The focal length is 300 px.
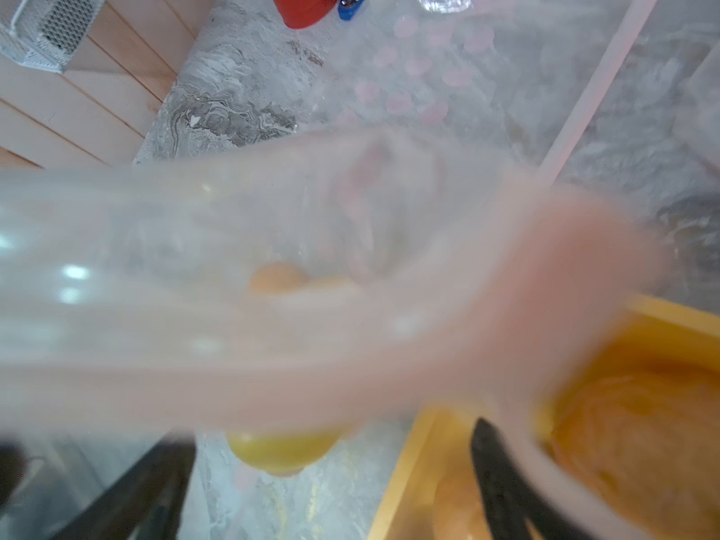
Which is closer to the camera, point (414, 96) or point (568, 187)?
point (568, 187)

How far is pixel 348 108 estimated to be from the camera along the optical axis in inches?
12.61

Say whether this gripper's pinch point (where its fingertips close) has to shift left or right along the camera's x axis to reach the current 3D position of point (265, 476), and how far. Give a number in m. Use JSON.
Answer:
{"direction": "left", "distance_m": 0.071}

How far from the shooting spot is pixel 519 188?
0.787ft

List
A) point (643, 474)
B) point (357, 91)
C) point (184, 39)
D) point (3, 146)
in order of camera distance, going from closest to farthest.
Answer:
point (643, 474)
point (357, 91)
point (3, 146)
point (184, 39)

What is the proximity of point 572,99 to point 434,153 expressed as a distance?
10.4 centimetres

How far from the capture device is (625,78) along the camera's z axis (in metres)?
0.24

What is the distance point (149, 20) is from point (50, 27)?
0.20 m

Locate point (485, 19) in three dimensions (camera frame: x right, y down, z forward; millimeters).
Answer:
(117, -220, 292)

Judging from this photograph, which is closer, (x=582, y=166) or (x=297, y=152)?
(x=582, y=166)

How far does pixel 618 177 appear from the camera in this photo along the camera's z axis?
22.0 centimetres

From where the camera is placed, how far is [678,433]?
138mm

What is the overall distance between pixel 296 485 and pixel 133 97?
0.58m

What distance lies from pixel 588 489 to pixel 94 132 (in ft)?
2.19

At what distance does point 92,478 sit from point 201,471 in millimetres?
152

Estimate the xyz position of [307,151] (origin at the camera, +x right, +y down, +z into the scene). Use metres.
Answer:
(-0.059, -0.120, 0.322)

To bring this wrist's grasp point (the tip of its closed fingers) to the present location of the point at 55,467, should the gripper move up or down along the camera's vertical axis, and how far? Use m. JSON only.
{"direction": "down", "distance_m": 0.166}

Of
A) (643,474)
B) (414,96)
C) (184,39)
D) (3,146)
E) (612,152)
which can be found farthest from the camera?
(184,39)

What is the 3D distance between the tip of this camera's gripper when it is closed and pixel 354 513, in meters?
0.16

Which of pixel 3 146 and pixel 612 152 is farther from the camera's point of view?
pixel 3 146

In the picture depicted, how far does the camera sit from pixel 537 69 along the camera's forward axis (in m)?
0.26

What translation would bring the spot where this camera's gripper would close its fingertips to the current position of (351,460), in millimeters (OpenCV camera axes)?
(0, 81, 129)

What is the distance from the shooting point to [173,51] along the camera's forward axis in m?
0.49

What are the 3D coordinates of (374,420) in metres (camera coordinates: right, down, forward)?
(0.009, 0.104, 0.227)

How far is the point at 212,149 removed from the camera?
1.260 feet

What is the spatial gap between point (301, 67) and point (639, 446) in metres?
0.42

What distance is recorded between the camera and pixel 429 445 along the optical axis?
0.15 meters
